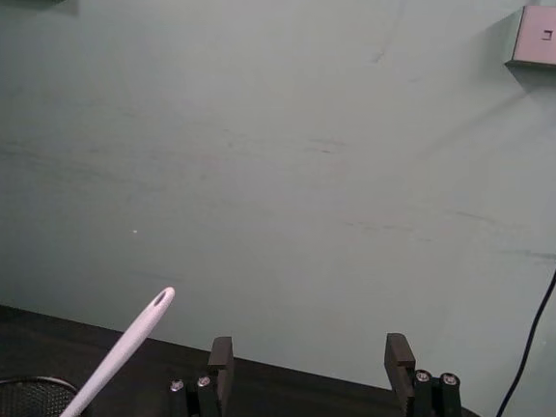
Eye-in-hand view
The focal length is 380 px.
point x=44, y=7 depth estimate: 73.7 cm
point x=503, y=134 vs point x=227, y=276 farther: Point x=227, y=276
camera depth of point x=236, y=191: 76.0 cm
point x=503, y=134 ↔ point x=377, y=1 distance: 33.1 cm
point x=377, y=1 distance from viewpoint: 66.7 cm
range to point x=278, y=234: 76.6 cm
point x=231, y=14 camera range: 69.9 cm
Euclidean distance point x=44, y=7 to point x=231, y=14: 37.0 cm
